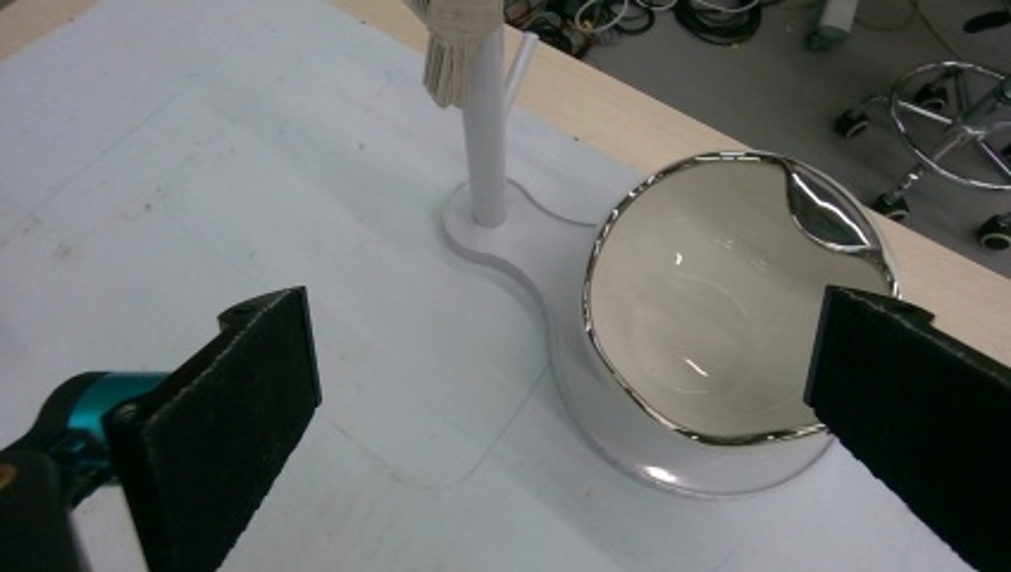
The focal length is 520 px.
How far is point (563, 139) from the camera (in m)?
0.356
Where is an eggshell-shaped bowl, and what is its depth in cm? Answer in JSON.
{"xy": [728, 239], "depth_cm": 26.8}
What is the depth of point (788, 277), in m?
0.259
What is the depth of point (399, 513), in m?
0.267
